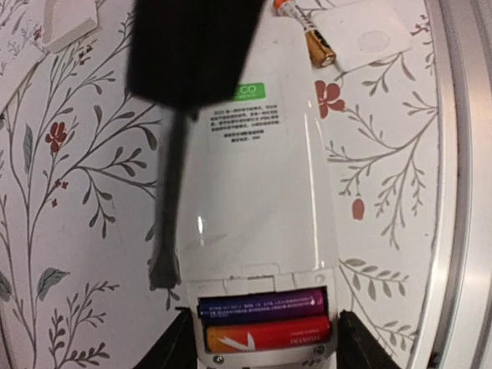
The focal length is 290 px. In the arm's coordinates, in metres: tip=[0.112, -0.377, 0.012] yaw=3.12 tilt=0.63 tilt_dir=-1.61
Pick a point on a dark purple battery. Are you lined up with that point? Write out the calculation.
Dark purple battery: pixel (255, 308)
Where the gripper would land if lowered vertically: (266, 325)
Offset right in the image: about -0.004 m
Offset up in the image: about 0.008 m
Image right, in the arm's axes = (cos(yaw), sin(yaw)) = (cos(3.12), sin(3.12)) = (-1.000, 0.022)
Image up, in the arm's axes = (-sin(yaw), cos(yaw)) = (-0.022, -1.000)
Move = offset right * image right + offset up * image up = -0.004 * (-1.000, 0.022) + 0.008 * (-0.022, -1.000) = (0.004, -0.008) m
Target = tip + move = (0.112, -0.377) + (0.004, -0.008) = (0.116, -0.385) m
Length of the move = sqrt(0.004^2 + (-0.008)^2) = 0.009 m
Lined up (within 0.02 m)? 0.009 < 0.02, so yes
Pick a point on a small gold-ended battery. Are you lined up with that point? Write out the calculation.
Small gold-ended battery: pixel (322, 55)
Where the gripper would land if lowered vertically: (266, 325)
Offset right in the image: about 0.025 m
Offset up in the image: about 0.110 m
Image right, in the arm's axes = (cos(yaw), sin(yaw)) = (cos(3.12), sin(3.12)) = (-1.000, 0.022)
Image up, in the arm's axes = (-sin(yaw), cos(yaw)) = (-0.022, -1.000)
Move = offset right * image right + offset up * image up = 0.025 * (-1.000, 0.022) + 0.110 * (-0.022, -1.000) = (-0.027, -0.109) m
Target = tip + move = (0.112, -0.377) + (-0.027, -0.109) = (0.085, -0.486) m
Length of the move = sqrt((-0.027)^2 + (-0.109)^2) = 0.112 m
Lined up (within 0.02 m)? 0.112 >= 0.02, so no
